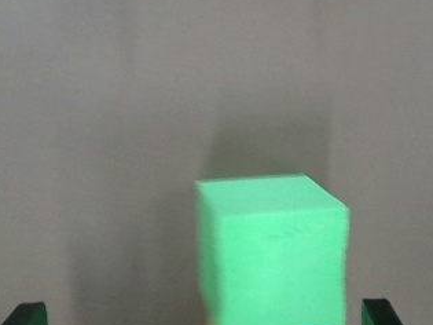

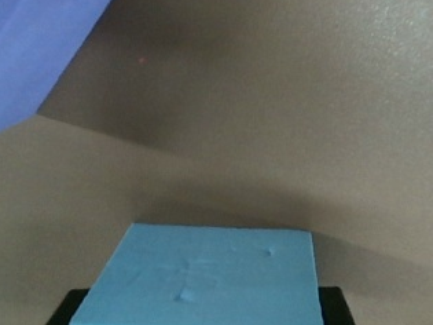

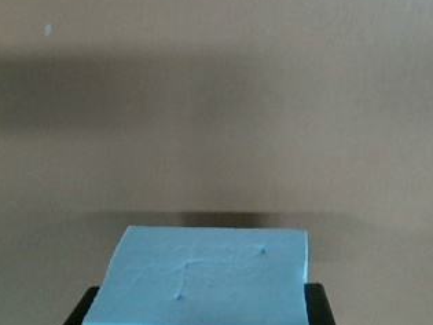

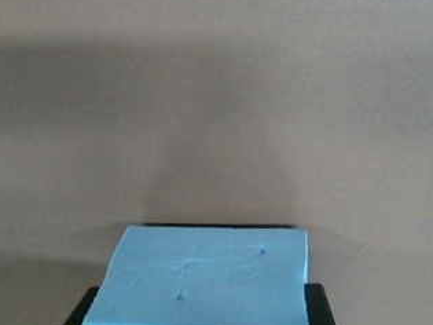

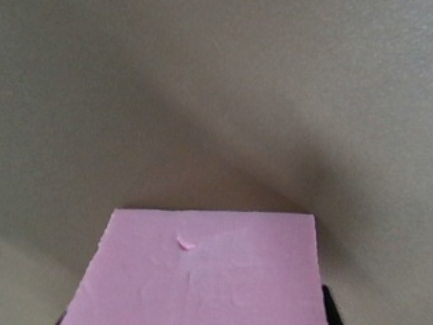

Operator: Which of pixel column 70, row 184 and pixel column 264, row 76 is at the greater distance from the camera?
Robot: pixel column 70, row 184
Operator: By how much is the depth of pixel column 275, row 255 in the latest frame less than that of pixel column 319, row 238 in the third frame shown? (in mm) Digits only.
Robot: 66
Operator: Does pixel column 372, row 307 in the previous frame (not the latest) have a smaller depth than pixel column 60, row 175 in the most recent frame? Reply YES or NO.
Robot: NO
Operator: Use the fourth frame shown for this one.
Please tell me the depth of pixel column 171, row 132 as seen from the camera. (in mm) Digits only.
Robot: 183
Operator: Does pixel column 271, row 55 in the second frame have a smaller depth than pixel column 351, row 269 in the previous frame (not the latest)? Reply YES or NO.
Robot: YES
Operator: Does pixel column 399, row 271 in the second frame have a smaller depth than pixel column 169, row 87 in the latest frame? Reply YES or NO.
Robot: NO
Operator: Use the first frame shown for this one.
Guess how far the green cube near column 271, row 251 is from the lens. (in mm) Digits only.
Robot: 234
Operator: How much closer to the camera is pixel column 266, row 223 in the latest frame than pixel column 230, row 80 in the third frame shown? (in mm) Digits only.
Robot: 39
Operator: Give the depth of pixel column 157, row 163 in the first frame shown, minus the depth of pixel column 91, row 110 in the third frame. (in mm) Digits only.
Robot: 73
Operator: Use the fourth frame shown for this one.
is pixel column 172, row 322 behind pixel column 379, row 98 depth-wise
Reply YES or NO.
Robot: NO
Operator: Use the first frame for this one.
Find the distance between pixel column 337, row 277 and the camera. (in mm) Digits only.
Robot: 243
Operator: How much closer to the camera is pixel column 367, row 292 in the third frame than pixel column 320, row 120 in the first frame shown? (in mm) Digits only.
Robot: 78
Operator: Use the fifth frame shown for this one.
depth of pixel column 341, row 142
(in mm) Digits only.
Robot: 151
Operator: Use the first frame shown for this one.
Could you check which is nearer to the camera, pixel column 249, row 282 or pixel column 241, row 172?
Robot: pixel column 249, row 282
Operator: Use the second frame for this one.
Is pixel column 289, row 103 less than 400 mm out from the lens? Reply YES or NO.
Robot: YES
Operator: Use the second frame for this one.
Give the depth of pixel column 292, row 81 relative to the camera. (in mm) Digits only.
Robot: 165
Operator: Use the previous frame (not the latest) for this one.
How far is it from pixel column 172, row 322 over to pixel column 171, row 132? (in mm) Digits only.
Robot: 72
